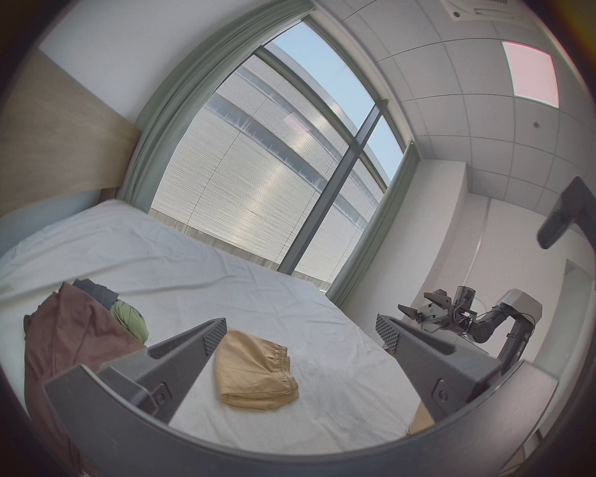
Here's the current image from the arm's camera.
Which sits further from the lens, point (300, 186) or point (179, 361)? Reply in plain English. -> Of point (179, 361) and point (300, 186), the one with the larger depth is point (300, 186).
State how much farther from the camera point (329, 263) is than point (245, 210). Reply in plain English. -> With point (245, 210) set to zero depth, point (329, 263) sits at 0.60 m.
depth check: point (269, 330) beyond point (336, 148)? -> No.
